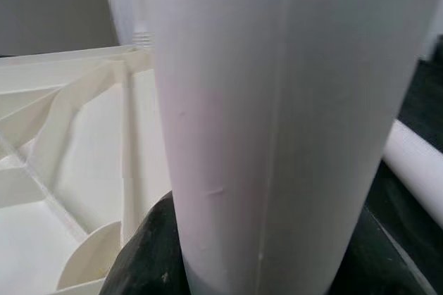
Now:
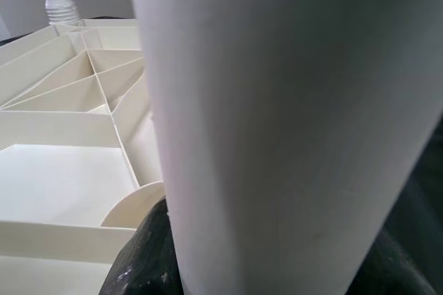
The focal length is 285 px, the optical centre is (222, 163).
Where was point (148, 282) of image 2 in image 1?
on the gripper
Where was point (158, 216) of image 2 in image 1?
on the gripper
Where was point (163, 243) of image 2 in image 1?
on the gripper
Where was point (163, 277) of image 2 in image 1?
on the gripper
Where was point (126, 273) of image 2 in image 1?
on the gripper
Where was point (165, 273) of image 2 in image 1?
on the gripper
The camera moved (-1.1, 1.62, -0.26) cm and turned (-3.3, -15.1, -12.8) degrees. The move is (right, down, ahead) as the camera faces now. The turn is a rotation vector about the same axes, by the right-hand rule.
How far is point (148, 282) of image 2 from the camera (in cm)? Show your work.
Same point in image 1: it moves with the camera, so can't triangulate
Estimated depth ~ 5.5 cm
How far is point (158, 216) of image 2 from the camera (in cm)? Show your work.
Same point in image 1: it moves with the camera, so can't triangulate
Estimated depth ~ 6.8 cm
